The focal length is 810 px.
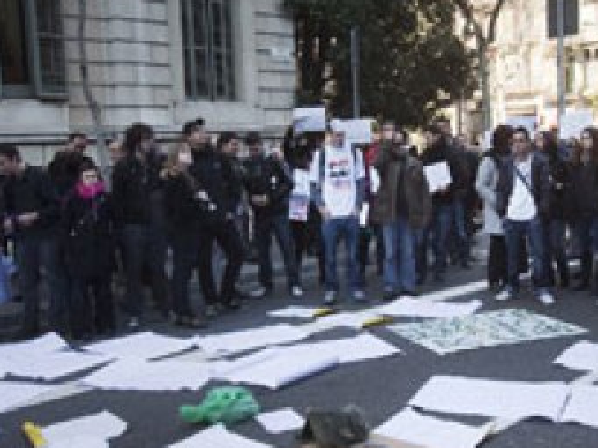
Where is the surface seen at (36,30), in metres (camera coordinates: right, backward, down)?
(-4.57, -14.88, -3.38)

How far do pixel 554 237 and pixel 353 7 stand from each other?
38.2 feet

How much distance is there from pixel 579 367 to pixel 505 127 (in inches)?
161

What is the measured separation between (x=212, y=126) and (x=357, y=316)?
988 cm

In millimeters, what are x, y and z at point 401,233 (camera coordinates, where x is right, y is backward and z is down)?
(1174, -9188, 111)

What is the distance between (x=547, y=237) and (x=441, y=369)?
11.8ft

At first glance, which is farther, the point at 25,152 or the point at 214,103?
the point at 214,103

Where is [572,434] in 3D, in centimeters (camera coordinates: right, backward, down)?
(157, -446, 121)

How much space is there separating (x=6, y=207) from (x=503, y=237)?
208 inches

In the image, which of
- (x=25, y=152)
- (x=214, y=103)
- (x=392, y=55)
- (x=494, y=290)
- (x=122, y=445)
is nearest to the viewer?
(x=122, y=445)

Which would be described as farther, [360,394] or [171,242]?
[171,242]

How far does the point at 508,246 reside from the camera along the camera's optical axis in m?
8.90

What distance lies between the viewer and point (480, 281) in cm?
1005

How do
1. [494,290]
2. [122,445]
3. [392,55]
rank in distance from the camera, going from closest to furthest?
1. [122,445]
2. [494,290]
3. [392,55]

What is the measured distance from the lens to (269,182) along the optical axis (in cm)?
975

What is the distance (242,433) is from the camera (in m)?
4.85

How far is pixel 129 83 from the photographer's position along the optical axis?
15.7m

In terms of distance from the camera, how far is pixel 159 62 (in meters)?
16.2

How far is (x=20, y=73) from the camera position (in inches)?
586

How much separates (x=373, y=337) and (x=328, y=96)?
1654 cm

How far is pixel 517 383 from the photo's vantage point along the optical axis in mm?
5459

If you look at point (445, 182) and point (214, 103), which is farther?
point (214, 103)

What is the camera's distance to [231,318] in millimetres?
8517
